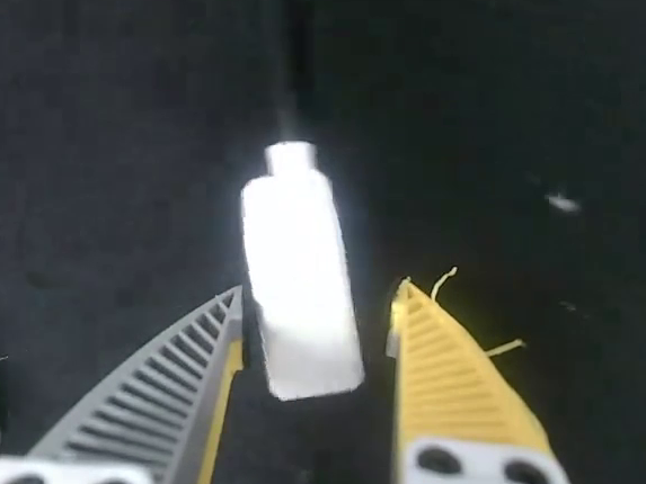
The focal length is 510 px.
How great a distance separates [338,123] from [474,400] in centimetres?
7.9

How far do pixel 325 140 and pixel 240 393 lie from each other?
77 millimetres

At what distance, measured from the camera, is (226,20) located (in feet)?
0.442

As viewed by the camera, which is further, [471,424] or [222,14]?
[222,14]

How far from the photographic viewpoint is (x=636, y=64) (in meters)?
0.139

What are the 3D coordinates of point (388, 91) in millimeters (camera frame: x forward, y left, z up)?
(138, -18, 41)

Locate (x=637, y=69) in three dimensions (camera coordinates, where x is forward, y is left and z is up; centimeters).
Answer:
(13.9, -8.4, 4.6)

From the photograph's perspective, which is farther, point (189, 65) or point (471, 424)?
point (189, 65)

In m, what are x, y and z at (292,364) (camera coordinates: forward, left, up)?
(0.124, 0.007, -0.029)

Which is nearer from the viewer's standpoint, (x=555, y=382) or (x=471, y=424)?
(x=471, y=424)

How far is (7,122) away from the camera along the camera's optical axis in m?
0.136

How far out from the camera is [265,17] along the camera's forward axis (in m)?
0.135

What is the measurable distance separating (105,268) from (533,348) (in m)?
0.123

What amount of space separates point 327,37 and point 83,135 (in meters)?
0.071

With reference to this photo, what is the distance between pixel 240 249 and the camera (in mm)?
143

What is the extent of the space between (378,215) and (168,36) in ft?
0.244

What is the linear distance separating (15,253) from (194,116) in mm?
64

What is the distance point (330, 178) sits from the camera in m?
0.141

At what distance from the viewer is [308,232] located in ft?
0.402

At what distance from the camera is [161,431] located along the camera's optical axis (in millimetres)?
84

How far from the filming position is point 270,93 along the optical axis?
0.452ft
